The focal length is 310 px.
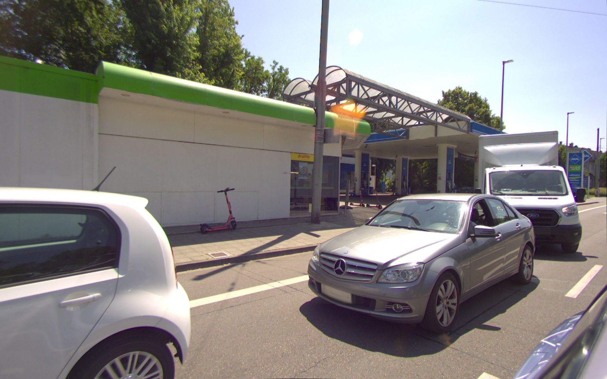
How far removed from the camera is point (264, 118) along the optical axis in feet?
34.2

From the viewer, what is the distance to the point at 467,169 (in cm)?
4789

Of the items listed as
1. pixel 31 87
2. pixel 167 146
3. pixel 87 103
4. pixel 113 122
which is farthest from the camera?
pixel 167 146

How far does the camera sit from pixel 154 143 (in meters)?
8.70

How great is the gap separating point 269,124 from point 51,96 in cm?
607

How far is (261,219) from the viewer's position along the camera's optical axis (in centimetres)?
1094

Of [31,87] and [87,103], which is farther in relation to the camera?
[87,103]

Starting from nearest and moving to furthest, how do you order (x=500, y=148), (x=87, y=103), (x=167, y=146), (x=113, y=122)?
(x=87, y=103) → (x=113, y=122) → (x=167, y=146) → (x=500, y=148)

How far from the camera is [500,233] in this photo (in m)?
4.31

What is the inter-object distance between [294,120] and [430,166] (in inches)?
1685

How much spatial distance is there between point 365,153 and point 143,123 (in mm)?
27089

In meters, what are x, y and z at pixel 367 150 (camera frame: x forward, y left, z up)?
(33.08, -7.16, 3.55)

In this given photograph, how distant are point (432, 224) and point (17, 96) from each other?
8.68 meters

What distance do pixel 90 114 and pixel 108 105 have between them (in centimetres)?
56

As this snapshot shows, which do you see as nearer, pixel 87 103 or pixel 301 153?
pixel 87 103

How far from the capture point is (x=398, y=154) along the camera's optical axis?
37468 mm

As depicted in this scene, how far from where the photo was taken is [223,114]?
32.4ft

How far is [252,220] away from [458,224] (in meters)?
7.33

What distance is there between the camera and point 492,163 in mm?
10292

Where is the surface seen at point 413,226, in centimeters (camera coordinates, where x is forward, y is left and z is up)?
(511, -186, -64)

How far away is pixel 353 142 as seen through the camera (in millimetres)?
16061

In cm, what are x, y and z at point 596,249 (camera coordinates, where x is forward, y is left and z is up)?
(783, -741, -153)

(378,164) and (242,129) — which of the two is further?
(378,164)
